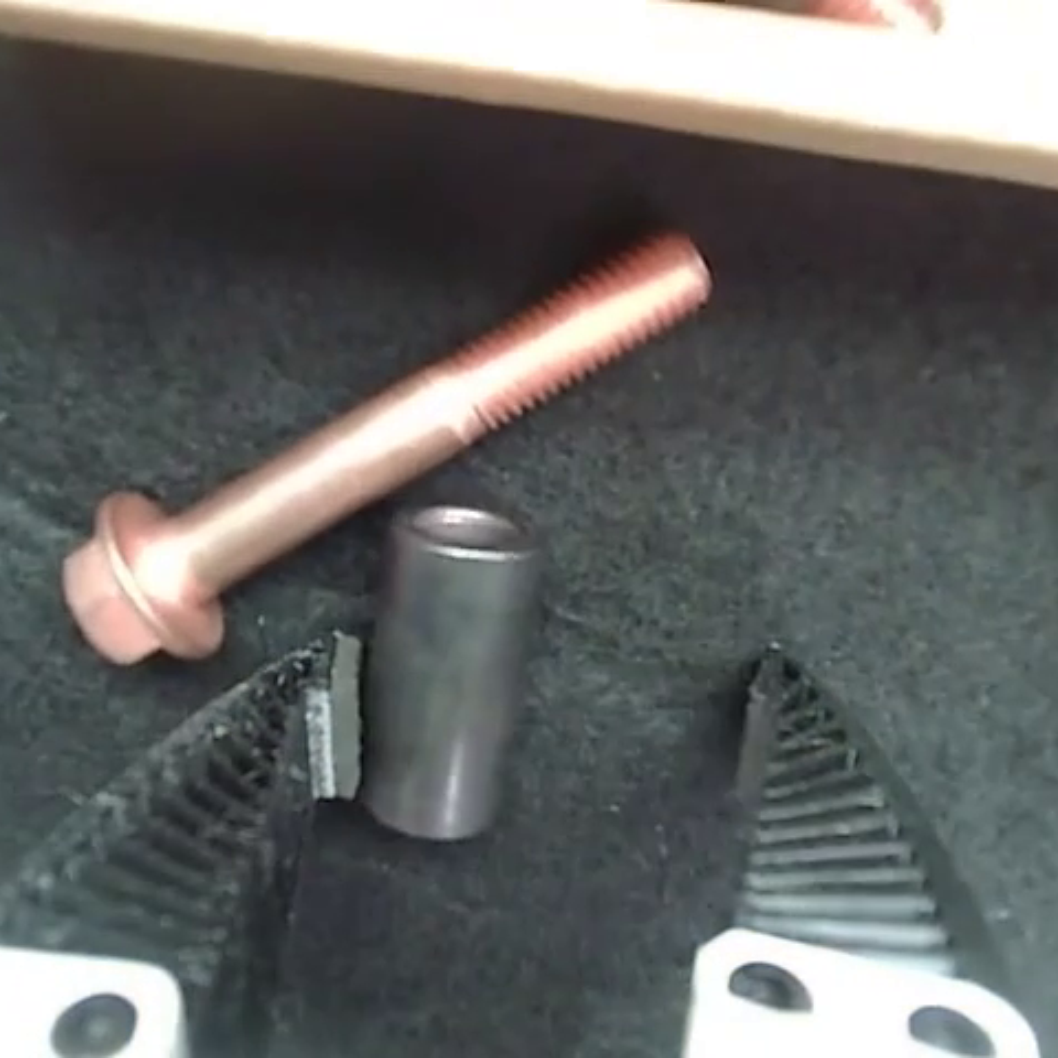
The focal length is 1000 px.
Jaw opening for the loose sleeve? (Unit: millimetres) Digits only.
21
What would a ruler say the loose sleeve is, lengthwise? (Unit: millimetres) Digits only.
43
Give me the direct distance from the loose sleeve at (450, 673) to the loose bolt at (366, 463). (Unit: millimetres) Digits only.
29
